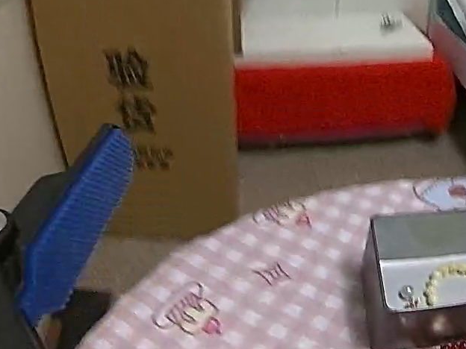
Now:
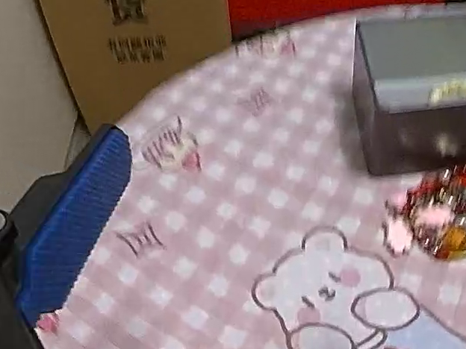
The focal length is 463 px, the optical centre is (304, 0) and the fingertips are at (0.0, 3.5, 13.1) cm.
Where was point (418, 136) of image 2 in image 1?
[417, 319]
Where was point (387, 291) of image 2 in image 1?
out of view
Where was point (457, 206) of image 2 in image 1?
out of view
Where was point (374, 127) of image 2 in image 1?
[378, 310]
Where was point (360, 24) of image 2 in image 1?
[374, 218]
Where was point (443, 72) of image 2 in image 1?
[443, 254]
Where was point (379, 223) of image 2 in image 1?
out of view
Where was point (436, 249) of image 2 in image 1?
out of view
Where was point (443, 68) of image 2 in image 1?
[444, 250]
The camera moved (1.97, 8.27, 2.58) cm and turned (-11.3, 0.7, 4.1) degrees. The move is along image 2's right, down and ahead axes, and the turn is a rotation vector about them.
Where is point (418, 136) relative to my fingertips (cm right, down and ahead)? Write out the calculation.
Same point in image 1: (417, 319)
Lens distortion: too large to triangulate
Estimated depth ≈ 26.5 cm
Right of the camera ≈ 6.9 cm
Down from the camera ≈ 8.3 cm
From the fingertips = (right, down, depth) - fingertips = (6.9, 8.3, 26.5) - (0.0, 3.5, 13.1) = (6.9, 4.8, 13.4) cm
If I closed now, would that point be between the fingertips? no
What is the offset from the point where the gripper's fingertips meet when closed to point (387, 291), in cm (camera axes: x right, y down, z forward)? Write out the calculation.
Same point in image 1: out of view, so can't triangulate
Estimated depth ≈ 21.4 cm
Right of the camera ≈ 4.5 cm
Down from the camera ≈ 16.1 cm
From the fingertips = (right, down, depth) - fingertips = (4.5, 16.1, 21.4) - (0.0, 3.5, 13.1) = (4.5, 12.6, 8.3) cm
If I closed now, would that point be between the fingertips? no
